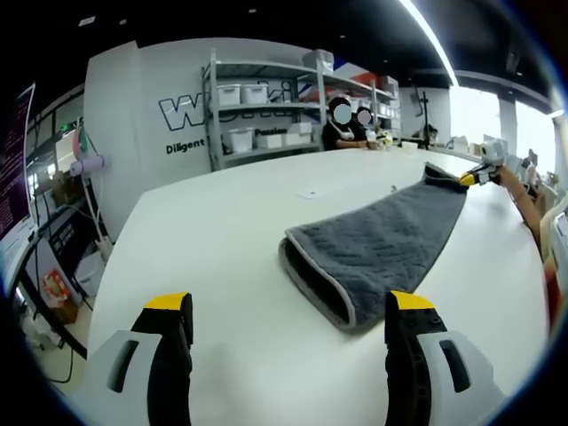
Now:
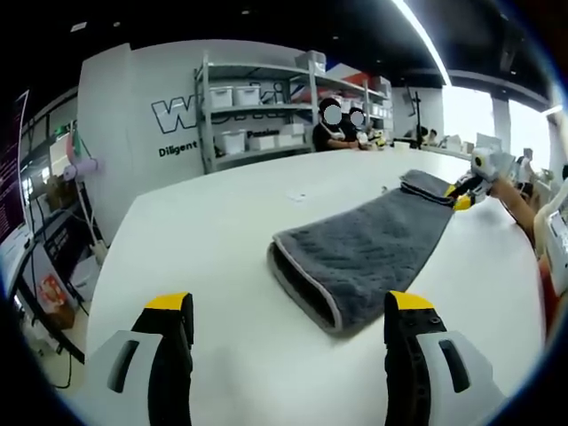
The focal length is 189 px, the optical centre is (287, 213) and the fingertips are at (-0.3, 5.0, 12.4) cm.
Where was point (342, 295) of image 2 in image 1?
[356, 292]
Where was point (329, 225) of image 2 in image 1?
[340, 223]
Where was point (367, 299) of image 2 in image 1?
[381, 295]
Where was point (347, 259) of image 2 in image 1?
[358, 256]
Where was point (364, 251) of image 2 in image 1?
[375, 248]
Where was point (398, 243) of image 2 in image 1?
[409, 241]
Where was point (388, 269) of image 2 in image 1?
[399, 266]
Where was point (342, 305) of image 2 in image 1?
[356, 301]
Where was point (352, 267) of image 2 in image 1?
[364, 264]
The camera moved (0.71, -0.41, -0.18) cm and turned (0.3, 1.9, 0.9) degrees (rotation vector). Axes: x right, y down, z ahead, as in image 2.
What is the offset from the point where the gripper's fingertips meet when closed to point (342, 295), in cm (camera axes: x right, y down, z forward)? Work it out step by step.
In image 1: (356, 292)
Lens distortion: too large to triangulate
Depth by eye ≈ 14.6 cm
Right of the camera ≈ 4.7 cm
Down from the camera ≈ 7.1 cm
Offset = (right, down, depth) − fingertips = (4.7, 7.1, 14.6) − (-0.3, 5.0, 12.4) = (5.0, 2.1, 2.2) cm
Between the fingers? no
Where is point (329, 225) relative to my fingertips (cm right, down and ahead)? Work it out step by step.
In image 1: (340, 223)
Lens distortion: small
With the camera's turn undone = (340, 223) rotated by (-0.3, -1.9, -0.9) degrees = (333, 223)
Shift in x = 333 − 329 = 4 px, too small to triangulate
Depth by eye ≈ 27.4 cm
Right of the camera ≈ 6.3 cm
Down from the camera ≈ 1.9 cm
Offset = (right, down, depth) − fingertips = (6.3, 1.9, 27.4) − (-0.3, 5.0, 12.4) = (6.6, -3.1, 15.0) cm
Between the fingers? no
